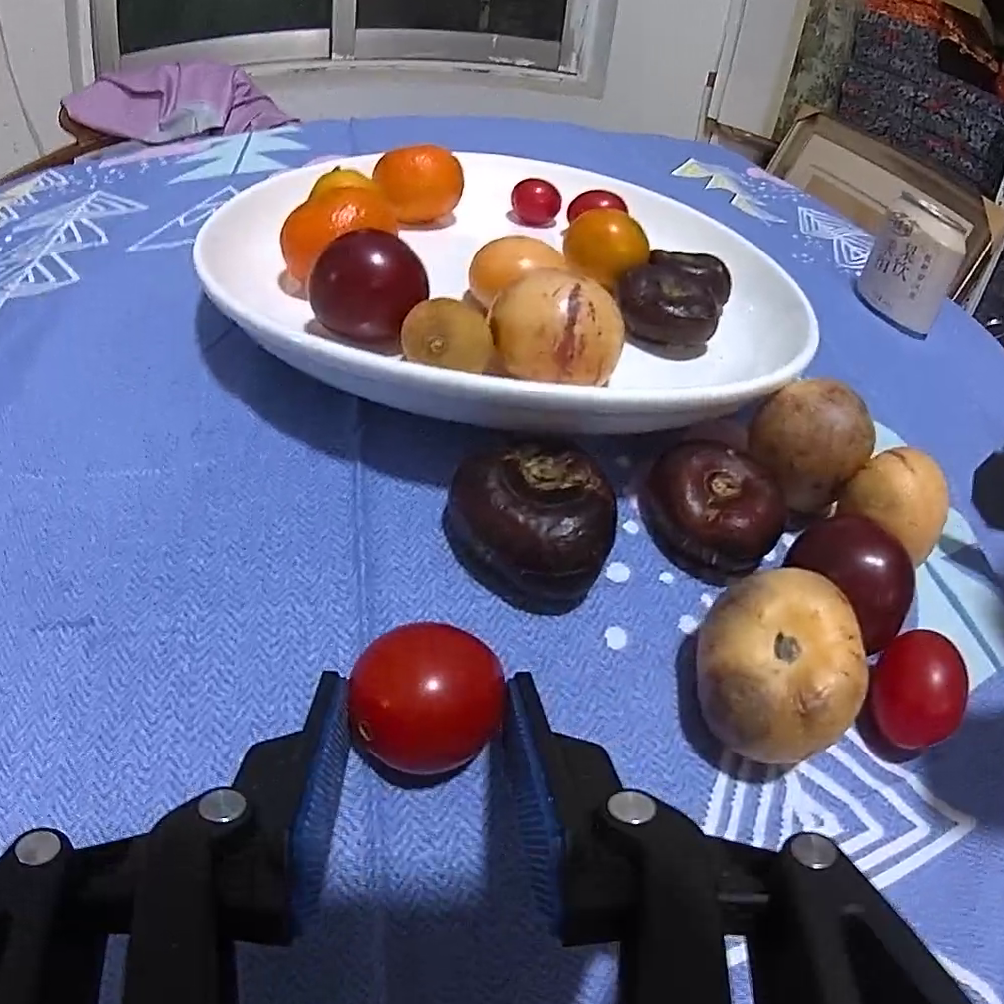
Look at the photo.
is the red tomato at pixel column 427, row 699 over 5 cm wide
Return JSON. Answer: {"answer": false}
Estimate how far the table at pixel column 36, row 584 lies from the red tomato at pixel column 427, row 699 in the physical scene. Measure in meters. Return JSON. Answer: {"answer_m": 0.114}
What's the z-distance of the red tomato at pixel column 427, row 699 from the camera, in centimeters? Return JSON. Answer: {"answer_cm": 10.8}
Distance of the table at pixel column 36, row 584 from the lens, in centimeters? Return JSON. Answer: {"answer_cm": 14.4}
